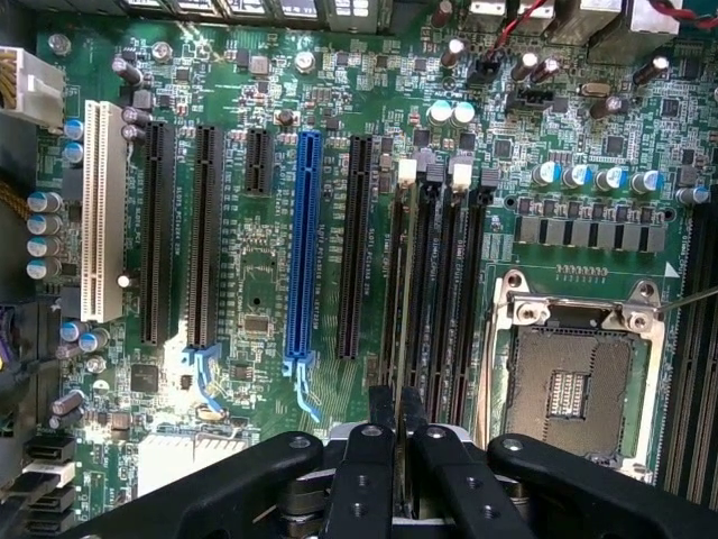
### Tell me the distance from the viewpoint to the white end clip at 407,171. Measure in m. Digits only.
0.164

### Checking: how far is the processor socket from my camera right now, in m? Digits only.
0.187

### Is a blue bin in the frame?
no

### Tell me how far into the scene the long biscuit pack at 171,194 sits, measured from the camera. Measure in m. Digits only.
not found

